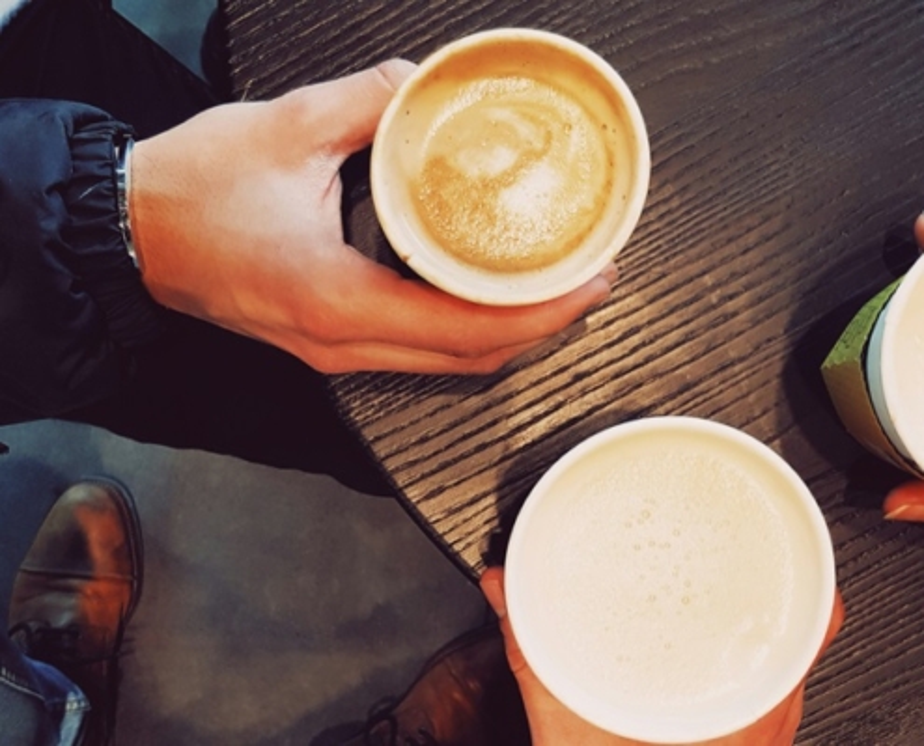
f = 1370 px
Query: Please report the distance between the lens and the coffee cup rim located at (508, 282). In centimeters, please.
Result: 38.4 cm
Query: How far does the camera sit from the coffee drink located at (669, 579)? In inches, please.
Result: 15.7 in
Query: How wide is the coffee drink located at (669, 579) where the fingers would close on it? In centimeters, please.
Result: 9.3 cm
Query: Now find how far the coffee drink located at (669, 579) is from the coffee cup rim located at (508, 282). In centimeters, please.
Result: 9.9 cm
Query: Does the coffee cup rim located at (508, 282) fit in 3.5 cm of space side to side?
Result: no
